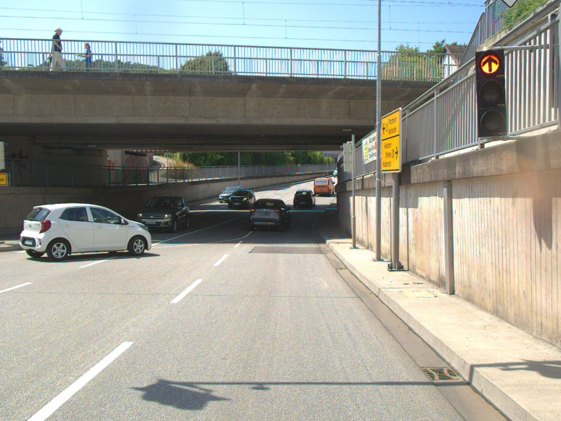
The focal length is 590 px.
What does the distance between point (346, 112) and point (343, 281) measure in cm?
1681

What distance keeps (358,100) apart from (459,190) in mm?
19887

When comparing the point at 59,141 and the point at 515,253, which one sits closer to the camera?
the point at 515,253

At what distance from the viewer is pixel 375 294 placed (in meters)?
10.8

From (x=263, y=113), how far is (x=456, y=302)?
2012 cm

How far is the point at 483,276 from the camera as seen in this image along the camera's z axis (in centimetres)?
826

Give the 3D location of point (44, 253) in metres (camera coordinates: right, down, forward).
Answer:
(-6.25, 1.08, 15.90)

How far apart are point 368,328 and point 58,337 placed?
383cm

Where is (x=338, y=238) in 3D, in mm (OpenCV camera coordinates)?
(2323, 1063, 23807)

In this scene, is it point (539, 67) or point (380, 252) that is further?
point (380, 252)

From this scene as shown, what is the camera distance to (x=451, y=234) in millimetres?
9543

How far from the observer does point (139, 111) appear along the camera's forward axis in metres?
26.9

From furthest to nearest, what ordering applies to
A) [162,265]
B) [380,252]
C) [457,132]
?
[380,252], [162,265], [457,132]

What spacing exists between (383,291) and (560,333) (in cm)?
444

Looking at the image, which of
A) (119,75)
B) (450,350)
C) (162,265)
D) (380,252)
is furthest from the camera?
(119,75)

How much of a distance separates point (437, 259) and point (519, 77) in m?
4.34

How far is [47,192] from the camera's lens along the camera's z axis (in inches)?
1240

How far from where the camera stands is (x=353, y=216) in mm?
23360

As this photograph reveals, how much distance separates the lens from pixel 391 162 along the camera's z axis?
1313 cm

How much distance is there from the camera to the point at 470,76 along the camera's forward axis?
29.1 feet

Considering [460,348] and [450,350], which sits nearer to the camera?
[460,348]

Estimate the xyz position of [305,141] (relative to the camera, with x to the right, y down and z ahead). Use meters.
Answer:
(1.66, -4.28, 38.88)

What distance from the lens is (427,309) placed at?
8.23 metres
